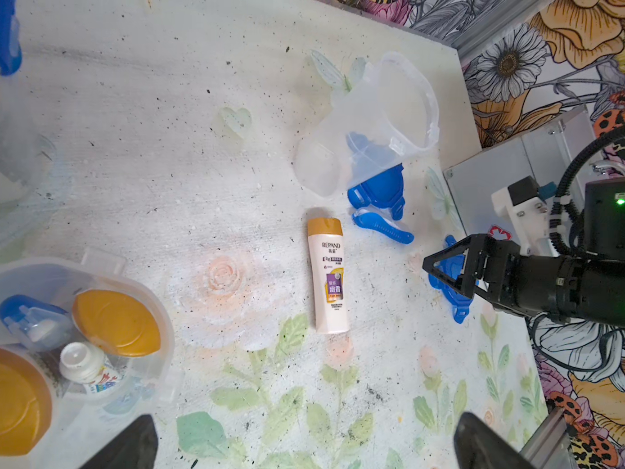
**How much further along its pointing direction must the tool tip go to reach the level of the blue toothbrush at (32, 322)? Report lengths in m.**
~0.045m.

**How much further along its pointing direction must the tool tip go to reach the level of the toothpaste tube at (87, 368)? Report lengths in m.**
~0.048m.

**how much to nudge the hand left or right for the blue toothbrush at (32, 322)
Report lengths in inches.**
4.8in to the left.

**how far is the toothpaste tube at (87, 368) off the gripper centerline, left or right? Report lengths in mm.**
108mm to the left.

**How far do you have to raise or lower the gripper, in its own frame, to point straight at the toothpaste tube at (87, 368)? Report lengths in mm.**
23mm down.

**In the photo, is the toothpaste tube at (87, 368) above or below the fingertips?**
Above.

